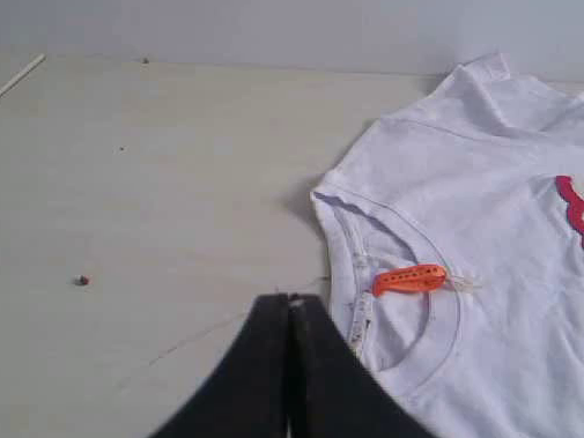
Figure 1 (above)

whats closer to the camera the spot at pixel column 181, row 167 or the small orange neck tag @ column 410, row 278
The small orange neck tag @ column 410, row 278 is nearer the lens.
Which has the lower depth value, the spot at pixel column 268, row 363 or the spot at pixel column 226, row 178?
That would be the spot at pixel column 268, row 363.
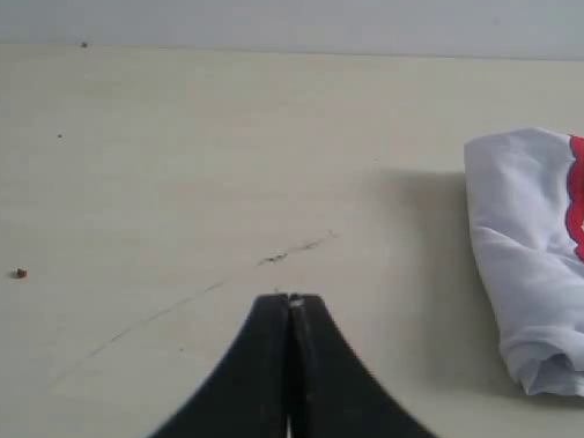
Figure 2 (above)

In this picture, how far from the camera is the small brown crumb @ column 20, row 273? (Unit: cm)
Roughly 36.9cm.
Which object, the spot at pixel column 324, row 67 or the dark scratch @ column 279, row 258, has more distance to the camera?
The farther one is the spot at pixel column 324, row 67.
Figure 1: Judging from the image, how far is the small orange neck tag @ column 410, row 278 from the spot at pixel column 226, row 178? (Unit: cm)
They're about 18.6cm apart.
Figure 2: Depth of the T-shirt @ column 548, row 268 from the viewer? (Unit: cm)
It's about 33.0cm away.
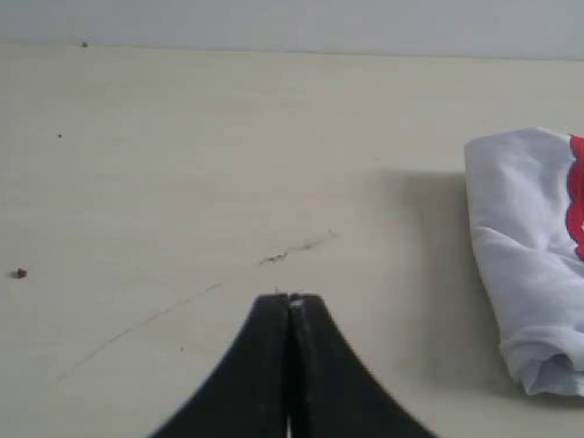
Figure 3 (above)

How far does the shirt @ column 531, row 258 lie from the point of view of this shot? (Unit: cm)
Roughly 33.9cm.
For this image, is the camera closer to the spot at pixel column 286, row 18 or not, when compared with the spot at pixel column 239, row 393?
Nope.
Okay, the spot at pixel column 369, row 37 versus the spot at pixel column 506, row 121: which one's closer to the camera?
That would be the spot at pixel column 506, row 121.
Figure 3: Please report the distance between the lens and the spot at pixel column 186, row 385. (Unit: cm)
It's about 30.9cm away.
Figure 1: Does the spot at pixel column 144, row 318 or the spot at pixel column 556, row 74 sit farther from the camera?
the spot at pixel column 556, row 74
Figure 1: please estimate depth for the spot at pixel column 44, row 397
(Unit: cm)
Looks like 31.2cm.
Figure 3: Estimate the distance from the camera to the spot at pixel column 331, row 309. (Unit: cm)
Maybe 35.2cm.
